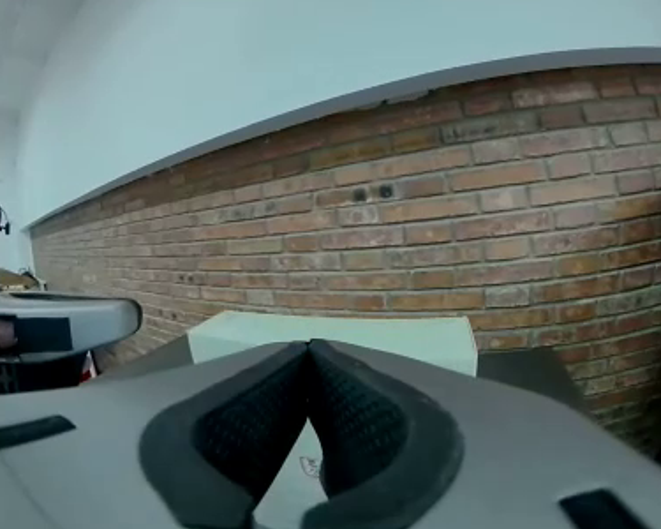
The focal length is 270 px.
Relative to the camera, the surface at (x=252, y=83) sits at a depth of 58.0 cm.
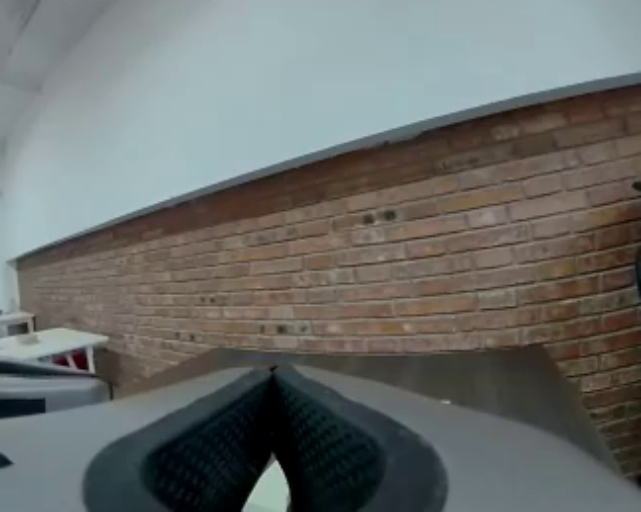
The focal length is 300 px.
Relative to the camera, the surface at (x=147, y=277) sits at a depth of 146.0 cm.
